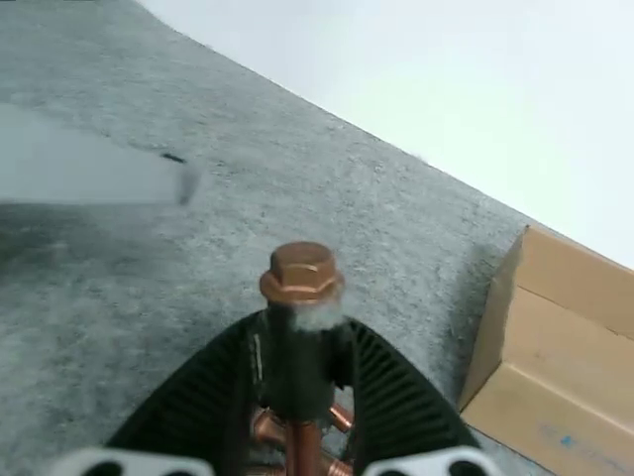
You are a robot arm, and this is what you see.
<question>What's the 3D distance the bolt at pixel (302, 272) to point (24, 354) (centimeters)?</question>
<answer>~17.8 centimeters</answer>
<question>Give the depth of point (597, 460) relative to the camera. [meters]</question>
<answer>~0.212 meters</answer>
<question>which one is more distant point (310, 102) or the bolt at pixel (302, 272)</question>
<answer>point (310, 102)</answer>
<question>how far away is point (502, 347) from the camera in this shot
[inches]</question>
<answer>~8.7 inches</answer>
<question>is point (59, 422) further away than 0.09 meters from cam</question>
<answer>yes</answer>
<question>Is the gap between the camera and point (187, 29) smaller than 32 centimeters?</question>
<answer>no</answer>
